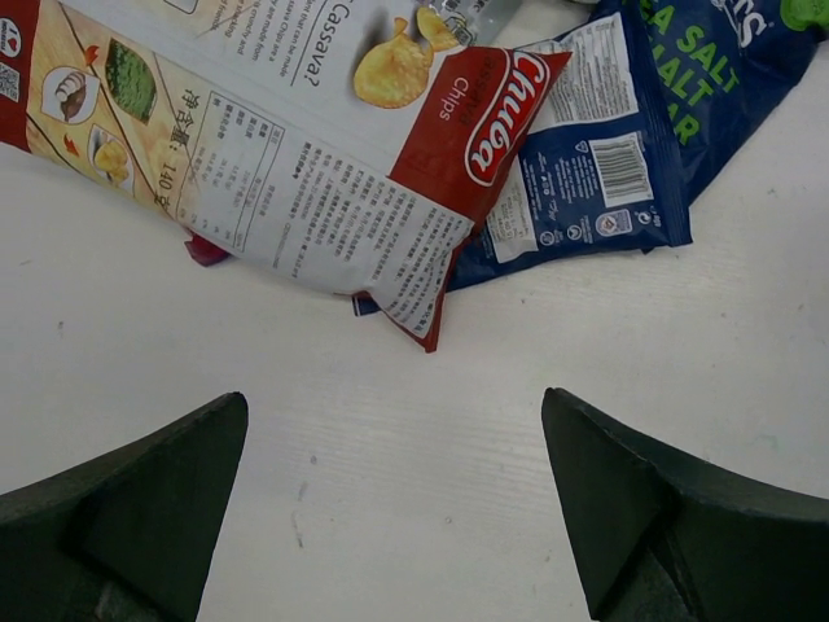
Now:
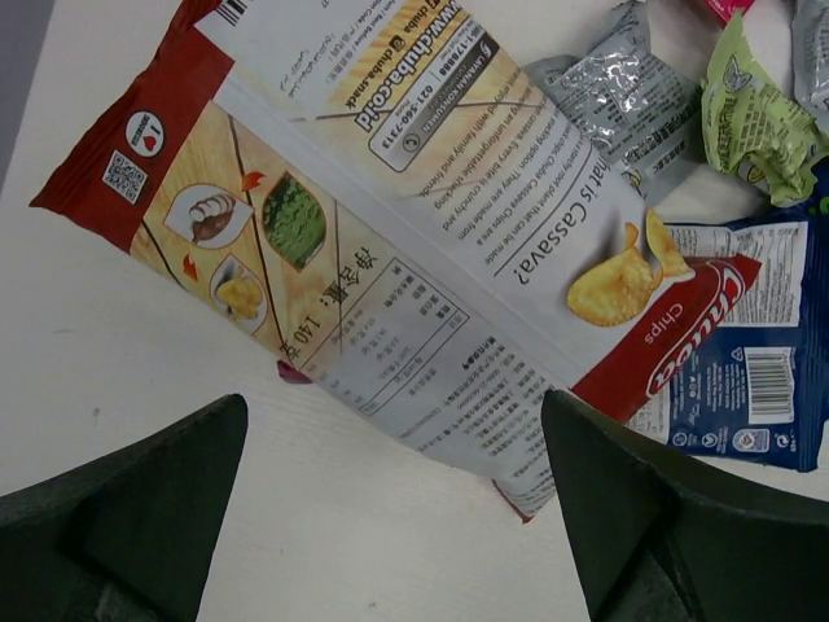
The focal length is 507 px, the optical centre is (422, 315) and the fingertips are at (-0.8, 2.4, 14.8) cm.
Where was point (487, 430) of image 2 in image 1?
[333, 235]
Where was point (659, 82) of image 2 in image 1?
out of view
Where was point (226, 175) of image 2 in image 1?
[71, 55]
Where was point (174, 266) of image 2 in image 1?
[59, 148]
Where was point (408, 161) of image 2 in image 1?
[195, 2]
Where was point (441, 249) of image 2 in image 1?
[243, 73]
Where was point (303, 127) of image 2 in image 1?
out of view
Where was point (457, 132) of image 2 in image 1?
out of view
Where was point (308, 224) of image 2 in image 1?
[141, 80]
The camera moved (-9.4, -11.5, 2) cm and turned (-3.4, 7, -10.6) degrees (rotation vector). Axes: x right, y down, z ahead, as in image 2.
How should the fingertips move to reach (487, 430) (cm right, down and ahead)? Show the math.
Same point in image 1: (333, 235)
Lens distortion: small
With the camera's turn undone = (333, 235) rotated by (3.4, -7, 10.6) degrees = (286, 180)
Parallax in y = 180 − 430 = -250 px
Pixels from centre = 180 − 315 = -135 px
Depth = (focal length × move down − pixels from centre × move ahead) / parallax = (507 × (-11.5) − (-135) × 2) / (-250) = (-5830.5 − (-270)) / (-250) = -5560.5 / (-250) = 22.2 cm
Right of the camera = (x − centre x) × depth / focal length = (487 − 422) × 22.2 / 507 = 2.8 cm
Down from the camera = (y − centre y) × depth / focal length = (430 − 315) × 22.2 / 507 = 5.0 cm
Offset = (right, down, depth) − fingertips = (2.8, 5.0, 22.2) − (-0.8, 2.4, 14.8) = (3.6, 2.6, 7.4) cm
Between the fingers? no
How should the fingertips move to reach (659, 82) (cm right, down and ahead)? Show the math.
Same point in image 1: out of view, so can't triangulate
Estimated depth ≈ 25.6 cm
Right of the camera ≈ 12.1 cm
Down from the camera ≈ -11.9 cm
Offset = (right, down, depth) − fingertips = (12.1, -11.9, 25.6) − (-0.8, 2.4, 14.8) = (12.9, -14.3, 10.8) cm
Between the fingers? no
